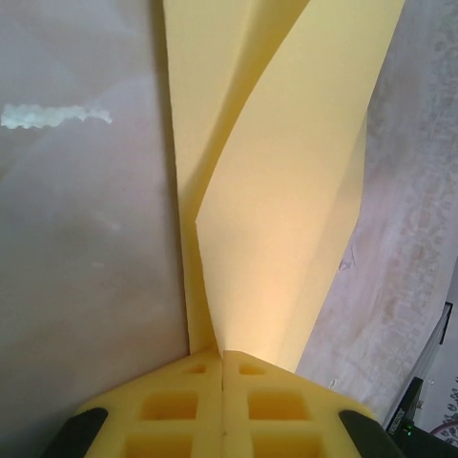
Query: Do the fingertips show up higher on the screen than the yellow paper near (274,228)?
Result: No.
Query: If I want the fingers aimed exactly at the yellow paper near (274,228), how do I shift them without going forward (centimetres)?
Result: 1.4 centimeters to the right; 2.7 centimeters up.
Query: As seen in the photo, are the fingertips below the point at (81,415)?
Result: No.
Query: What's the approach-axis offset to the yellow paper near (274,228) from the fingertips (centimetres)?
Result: Approx. 2.5 centimeters.
